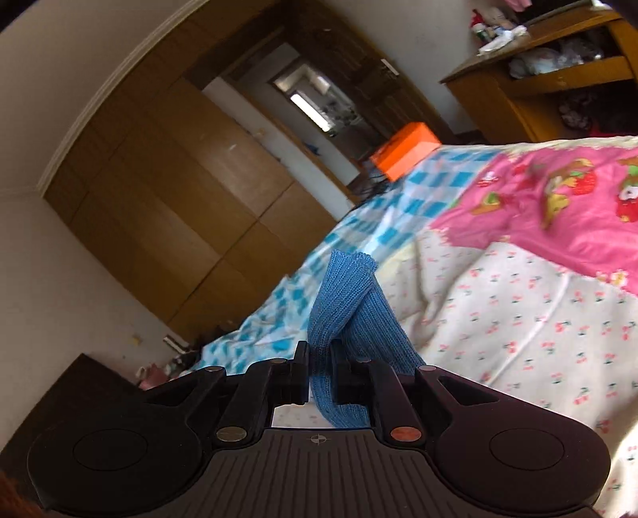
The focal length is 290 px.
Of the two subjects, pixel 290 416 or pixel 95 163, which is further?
pixel 95 163

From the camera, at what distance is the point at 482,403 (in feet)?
0.215

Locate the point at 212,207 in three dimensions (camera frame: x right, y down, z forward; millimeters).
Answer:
(-835, -529, 2189)

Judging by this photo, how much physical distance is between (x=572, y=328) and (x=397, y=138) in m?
1.018

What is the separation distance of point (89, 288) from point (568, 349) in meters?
2.647

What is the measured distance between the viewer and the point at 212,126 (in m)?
2.006

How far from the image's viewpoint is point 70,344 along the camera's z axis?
1344 millimetres

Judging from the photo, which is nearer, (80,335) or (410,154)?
(410,154)

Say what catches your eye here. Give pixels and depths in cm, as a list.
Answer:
- pink cartoon blanket [558, 207]: 30.9 cm

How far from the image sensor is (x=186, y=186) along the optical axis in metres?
2.107

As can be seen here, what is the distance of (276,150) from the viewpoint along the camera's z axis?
2537mm

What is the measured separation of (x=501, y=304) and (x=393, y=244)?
16.11 inches

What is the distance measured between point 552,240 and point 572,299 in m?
0.094

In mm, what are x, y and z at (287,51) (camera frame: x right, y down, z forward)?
(-394, -2777, 2913)

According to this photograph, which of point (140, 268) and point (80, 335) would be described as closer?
point (80, 335)

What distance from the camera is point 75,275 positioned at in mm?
1792

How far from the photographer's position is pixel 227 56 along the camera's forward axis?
2150 mm

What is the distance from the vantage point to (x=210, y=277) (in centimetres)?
234.3
